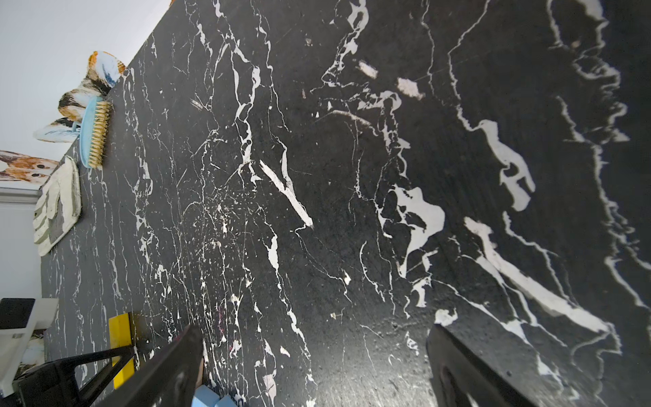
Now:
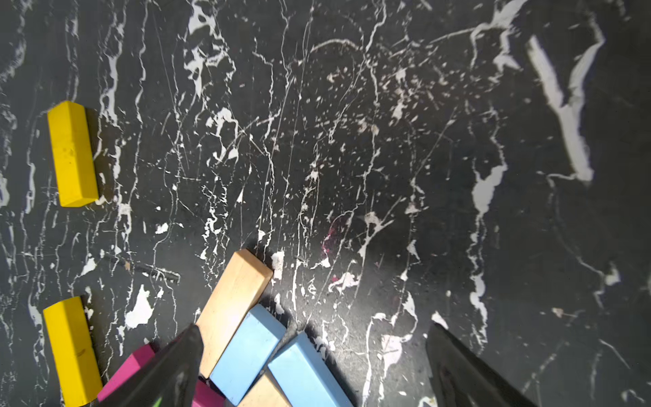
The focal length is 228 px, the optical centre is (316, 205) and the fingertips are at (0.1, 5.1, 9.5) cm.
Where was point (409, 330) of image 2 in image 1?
[273, 366]
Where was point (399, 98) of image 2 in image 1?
[222, 221]
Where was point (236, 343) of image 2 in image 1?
out of view
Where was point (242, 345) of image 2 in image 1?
out of view
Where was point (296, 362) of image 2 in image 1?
out of view
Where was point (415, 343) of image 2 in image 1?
[280, 375]
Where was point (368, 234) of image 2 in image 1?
[235, 309]
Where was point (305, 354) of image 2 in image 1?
out of view
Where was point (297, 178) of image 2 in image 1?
[197, 290]
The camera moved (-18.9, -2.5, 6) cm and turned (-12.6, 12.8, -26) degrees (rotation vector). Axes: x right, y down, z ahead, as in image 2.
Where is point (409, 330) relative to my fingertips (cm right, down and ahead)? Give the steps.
Same point in image 1: (273, 366)
Lens distortion: small
With the camera's turn undone = (273, 366) rotated by (12.6, -12.8, 26) degrees = (170, 269)
Shift in x = 170 − 409 = -239 px
Pixels from centre = 170 − 316 = -146 px
Depth = (focal length × move right − pixels from centre × move ahead) / shift = (228 × (-18.9) − (-146) × 6) / (-239) = (-4309.2 − (-876)) / (-239) = -3433.2 / (-239) = 14.4 cm
Right of the camera ≈ 5.9 cm
Down from the camera ≈ 7.3 cm
From the fingertips = (right, down, depth) − fingertips = (5.9, 7.3, 14.4) − (0.1, 5.1, 9.5) = (5.8, 2.2, 4.9) cm
Between the fingers? no
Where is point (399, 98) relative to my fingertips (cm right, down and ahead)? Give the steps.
Same point in image 1: (222, 221)
Lens distortion: small
With the camera's turn undone = (222, 221) rotated by (12.6, -12.8, 26) degrees = (168, 108)
Shift in x = 168 − 399 = -231 px
Pixels from centre = 168 − 316 = -148 px
Depth = (focal length × move right − pixels from centre × move ahead) / shift = (228 × (-18.9) − (-148) × 6) / (-231) = (-4309.2 − (-888)) / (-231) = -3421.2 / (-231) = 14.8 cm
Right of the camera ≈ 5.4 cm
Down from the camera ≈ -6.5 cm
From the fingertips = (right, down, depth) − fingertips = (5.4, -6.5, 14.8) − (0.1, 5.1, 9.5) = (5.3, -11.6, 5.3) cm
Between the fingers? no
